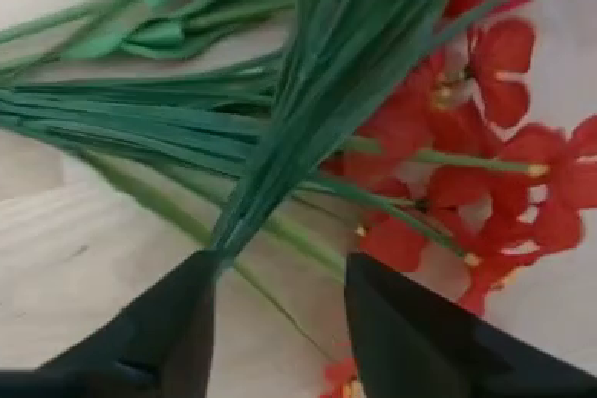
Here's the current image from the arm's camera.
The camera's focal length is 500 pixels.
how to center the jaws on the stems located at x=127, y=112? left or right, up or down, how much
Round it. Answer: Needs 0.05 m to the left and 0.02 m up to point at the stems located at x=127, y=112.
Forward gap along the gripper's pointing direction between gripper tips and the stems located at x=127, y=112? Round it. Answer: Still 0.07 m.
